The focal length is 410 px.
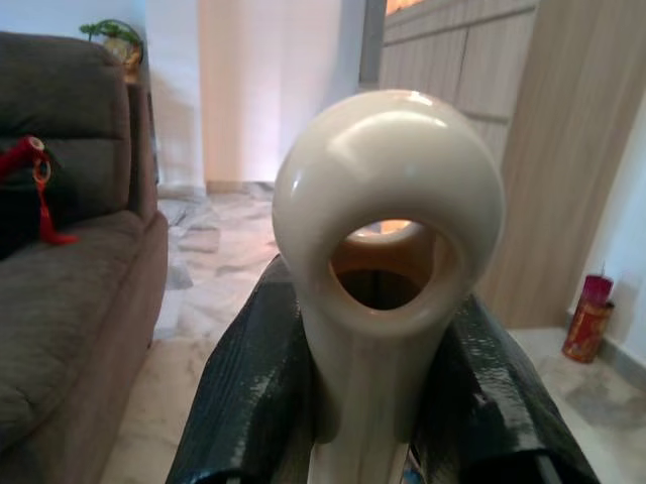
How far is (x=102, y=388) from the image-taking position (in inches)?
32.00

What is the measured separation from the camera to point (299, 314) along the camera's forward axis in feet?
0.218

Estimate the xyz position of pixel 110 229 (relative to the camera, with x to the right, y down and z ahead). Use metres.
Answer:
(-0.476, -0.026, 0.884)

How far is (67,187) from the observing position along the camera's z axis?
822 millimetres

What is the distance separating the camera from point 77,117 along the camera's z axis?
856mm

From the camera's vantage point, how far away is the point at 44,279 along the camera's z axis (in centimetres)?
76.3

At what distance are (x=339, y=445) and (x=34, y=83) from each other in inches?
39.61

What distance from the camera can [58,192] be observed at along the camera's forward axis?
2.632ft

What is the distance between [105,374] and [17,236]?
1.075 feet

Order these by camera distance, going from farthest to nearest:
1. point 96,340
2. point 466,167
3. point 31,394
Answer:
point 96,340 > point 31,394 > point 466,167

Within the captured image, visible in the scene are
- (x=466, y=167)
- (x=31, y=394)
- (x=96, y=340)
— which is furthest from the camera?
(x=96, y=340)

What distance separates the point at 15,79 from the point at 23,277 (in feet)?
1.280

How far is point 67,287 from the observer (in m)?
0.765

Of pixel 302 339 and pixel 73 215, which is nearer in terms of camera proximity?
pixel 302 339

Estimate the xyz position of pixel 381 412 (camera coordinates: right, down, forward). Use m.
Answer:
(0.008, 0.028, 0.067)

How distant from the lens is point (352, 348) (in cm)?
5.9

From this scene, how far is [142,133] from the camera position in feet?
3.489

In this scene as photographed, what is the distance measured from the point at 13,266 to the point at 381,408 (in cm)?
93.5

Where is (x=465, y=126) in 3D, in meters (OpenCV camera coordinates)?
(0.021, -0.018, 0.065)

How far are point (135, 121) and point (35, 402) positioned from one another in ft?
2.381

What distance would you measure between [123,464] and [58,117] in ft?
2.564

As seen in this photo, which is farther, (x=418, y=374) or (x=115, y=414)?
(x=115, y=414)
